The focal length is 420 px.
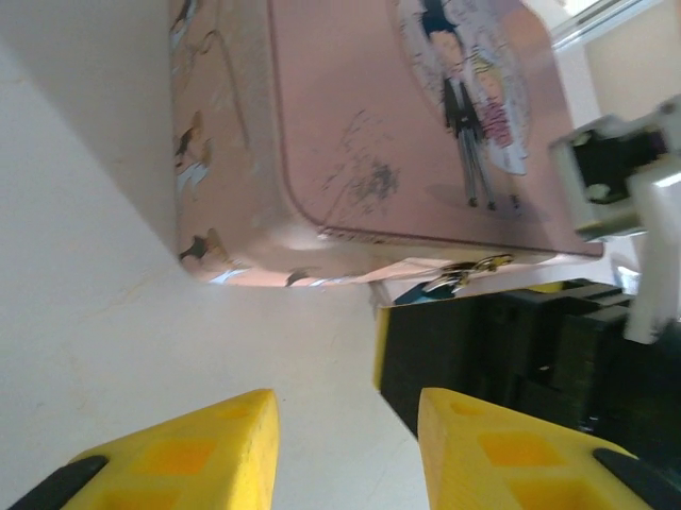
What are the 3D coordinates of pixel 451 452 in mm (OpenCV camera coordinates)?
(18, 32, 68)

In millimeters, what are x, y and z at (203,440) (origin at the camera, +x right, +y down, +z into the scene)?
(-23, 31, 70)

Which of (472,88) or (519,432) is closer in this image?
(519,432)

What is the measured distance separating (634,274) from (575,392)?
56.3 cm

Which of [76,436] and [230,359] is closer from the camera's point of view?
[76,436]

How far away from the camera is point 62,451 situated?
138mm

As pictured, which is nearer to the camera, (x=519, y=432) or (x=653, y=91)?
(x=519, y=432)

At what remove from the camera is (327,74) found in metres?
0.139

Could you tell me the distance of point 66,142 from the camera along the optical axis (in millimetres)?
159

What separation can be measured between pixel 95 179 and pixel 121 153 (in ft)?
0.052

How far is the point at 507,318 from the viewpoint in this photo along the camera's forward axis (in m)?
0.132

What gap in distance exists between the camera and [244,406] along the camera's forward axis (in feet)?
0.266

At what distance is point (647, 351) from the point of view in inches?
4.69

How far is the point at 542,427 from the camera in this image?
7.0 cm

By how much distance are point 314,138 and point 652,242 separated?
106 millimetres

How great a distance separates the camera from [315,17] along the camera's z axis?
14.2cm

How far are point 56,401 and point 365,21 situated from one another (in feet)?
0.576
